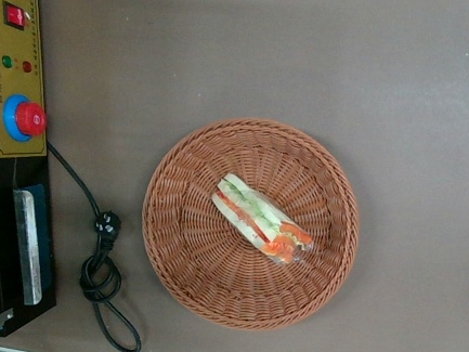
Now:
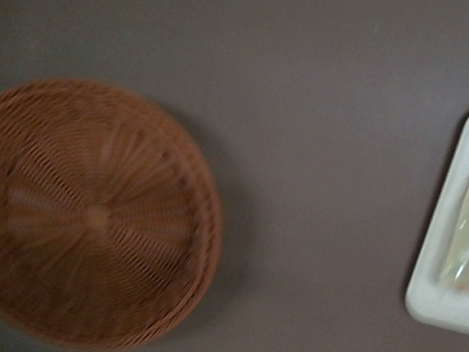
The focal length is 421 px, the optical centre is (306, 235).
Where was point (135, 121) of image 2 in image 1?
[285, 145]
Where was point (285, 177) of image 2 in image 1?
[399, 179]
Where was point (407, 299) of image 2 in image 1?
out of view
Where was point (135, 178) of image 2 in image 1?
[282, 189]
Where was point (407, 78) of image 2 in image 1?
out of view
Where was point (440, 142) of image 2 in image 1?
out of view
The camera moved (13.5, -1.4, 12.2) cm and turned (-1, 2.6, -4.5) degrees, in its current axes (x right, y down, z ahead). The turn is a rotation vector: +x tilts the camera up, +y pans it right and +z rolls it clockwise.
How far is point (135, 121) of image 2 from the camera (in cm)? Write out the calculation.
Same point in image 1: (285, 145)
Lens distortion: small
Corrected for the turn = (285, 145) rotated by (1, -2.6, 4.5) degrees = (273, 135)
Shift in x = 273 − 135 = 138 px
Pixels from centre = 273 − 306 = -33 px
Depth = (focal length × move right − pixels from centre × move ahead) ÷ shift = (421 × 13.5 − (-33) × 12.2) ÷ 138 = (5683.5 − (-402.6)) ÷ 138 = 6086.1 ÷ 138 = 44.1 cm
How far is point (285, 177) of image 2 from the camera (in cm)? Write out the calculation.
Same point in image 1: (399, 179)
Lens distortion: small
Corrected for the turn = (399, 179) rotated by (1, -2.6, 4.5) degrees = (384, 179)
Shift in x = 384 − 285 = 99 px
Pixels from centre = 384 − 306 = 78 px
Depth = (focal length × move right − pixels from centre × move ahead) ÷ shift = (421 × 13.5 − 78 × 12.2) ÷ 99 = (5683.5 − 951.6) ÷ 99 = 4731.9 ÷ 99 = 47.8 cm
